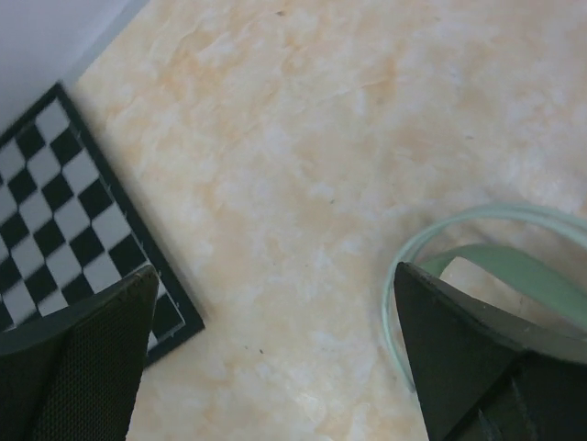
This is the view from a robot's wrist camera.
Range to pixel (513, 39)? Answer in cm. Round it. 34 cm from the camera.
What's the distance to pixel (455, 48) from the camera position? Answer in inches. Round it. 14 in, roughly.
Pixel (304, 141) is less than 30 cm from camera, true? no
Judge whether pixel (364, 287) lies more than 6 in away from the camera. yes
